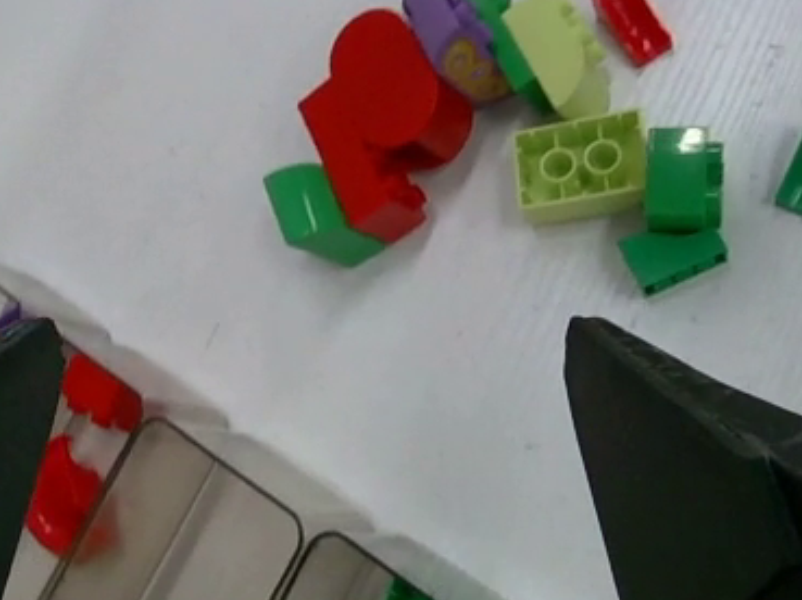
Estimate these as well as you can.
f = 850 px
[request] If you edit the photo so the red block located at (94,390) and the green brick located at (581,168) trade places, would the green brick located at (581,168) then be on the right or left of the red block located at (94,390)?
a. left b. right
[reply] a.
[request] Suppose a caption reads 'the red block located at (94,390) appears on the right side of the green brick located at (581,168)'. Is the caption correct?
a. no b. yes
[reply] a.
